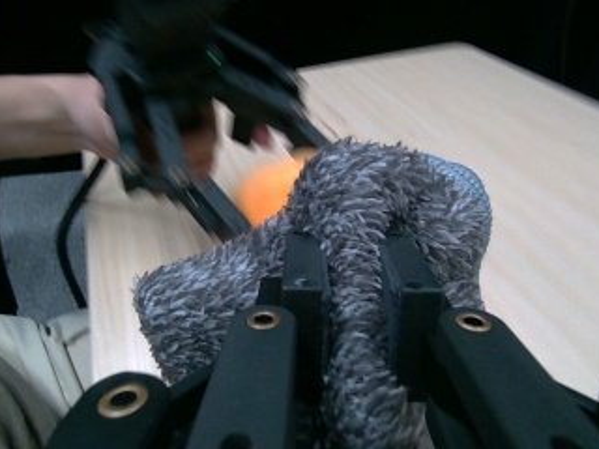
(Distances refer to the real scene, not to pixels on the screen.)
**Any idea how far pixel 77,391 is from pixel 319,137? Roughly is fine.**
290 mm

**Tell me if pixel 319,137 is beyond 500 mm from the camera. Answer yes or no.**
no

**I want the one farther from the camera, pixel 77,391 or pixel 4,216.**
pixel 4,216

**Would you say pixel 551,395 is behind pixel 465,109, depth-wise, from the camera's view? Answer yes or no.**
no

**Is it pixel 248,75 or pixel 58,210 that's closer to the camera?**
pixel 248,75

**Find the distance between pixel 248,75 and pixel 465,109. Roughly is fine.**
364 mm

